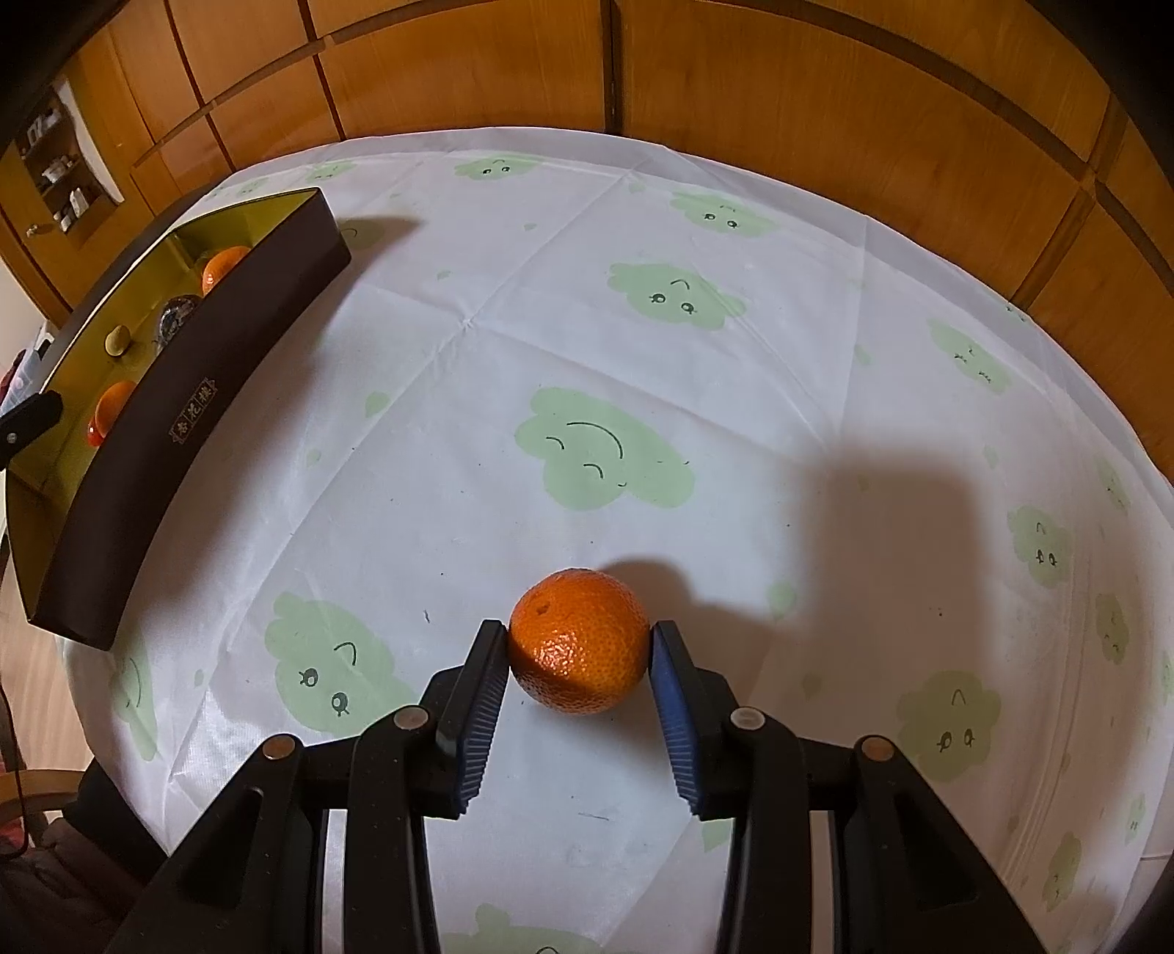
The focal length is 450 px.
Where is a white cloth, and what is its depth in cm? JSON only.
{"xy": [882, 505], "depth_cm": 15.2}
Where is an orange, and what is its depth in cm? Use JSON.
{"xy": [577, 627], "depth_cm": 10.5}
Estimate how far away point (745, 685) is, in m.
0.13
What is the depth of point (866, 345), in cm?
18.5
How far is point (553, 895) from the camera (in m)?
0.10
